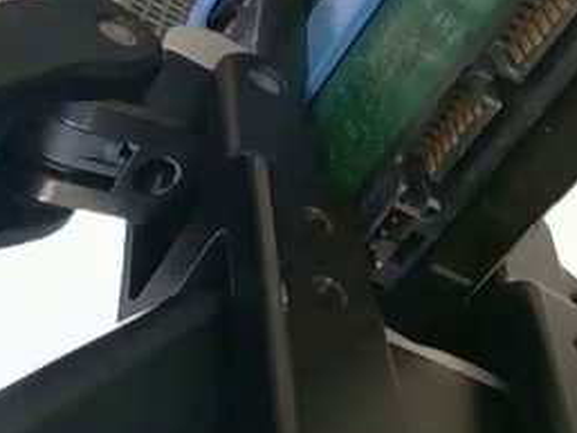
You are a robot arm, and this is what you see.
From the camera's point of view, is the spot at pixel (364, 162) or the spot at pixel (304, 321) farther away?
It would be the spot at pixel (364, 162).
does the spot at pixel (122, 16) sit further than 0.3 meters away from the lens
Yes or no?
no
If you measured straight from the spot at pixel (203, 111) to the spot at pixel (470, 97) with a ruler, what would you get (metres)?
Somewhere around 0.033 meters.
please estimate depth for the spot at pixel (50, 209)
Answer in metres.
0.107 meters, roughly.
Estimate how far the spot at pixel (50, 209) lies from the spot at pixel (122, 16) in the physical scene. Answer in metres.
Around 0.025 meters, point to point.
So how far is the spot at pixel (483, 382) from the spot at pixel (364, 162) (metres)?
Close to 0.031 meters.
